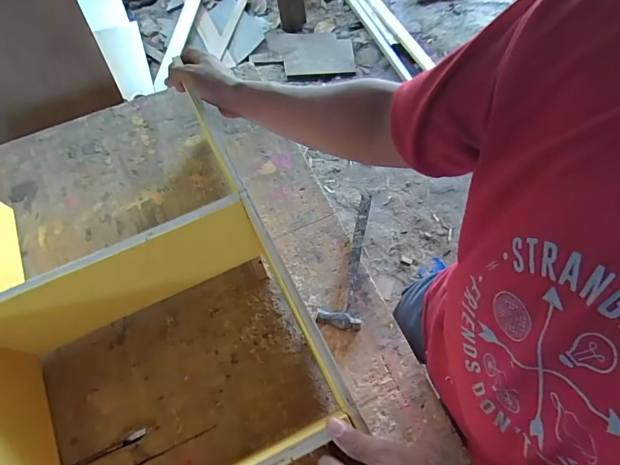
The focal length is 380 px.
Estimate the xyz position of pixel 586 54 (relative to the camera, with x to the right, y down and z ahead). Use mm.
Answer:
(169, -108, 230)

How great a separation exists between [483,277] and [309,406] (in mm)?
374

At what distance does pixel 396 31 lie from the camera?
82.65 inches

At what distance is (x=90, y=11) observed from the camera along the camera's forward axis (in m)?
1.960

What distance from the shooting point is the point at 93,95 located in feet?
4.903

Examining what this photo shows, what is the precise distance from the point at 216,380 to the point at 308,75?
1718mm

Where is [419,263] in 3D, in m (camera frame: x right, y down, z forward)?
(0.472, 0.134, 1.623)

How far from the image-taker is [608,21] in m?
0.220

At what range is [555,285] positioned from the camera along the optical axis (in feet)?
0.856

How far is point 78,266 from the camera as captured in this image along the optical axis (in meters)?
0.473

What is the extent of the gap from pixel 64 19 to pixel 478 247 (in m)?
1.543

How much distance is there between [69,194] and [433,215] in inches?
55.72

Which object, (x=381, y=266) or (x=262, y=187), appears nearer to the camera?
(x=262, y=187)

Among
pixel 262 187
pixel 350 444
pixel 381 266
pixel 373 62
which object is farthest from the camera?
pixel 373 62

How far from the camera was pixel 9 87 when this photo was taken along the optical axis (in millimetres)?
1401

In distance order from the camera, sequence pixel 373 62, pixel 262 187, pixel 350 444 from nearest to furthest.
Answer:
1. pixel 350 444
2. pixel 262 187
3. pixel 373 62

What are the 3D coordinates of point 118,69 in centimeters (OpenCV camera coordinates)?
(-102.3, -87.1, 201.6)

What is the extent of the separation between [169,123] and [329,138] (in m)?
0.475

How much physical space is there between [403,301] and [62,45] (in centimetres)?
145.1

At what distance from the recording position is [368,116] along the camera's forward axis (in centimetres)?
47.0

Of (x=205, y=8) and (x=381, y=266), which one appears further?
(x=205, y=8)

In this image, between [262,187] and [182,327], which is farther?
[262,187]

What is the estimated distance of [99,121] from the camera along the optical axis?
83.1 cm
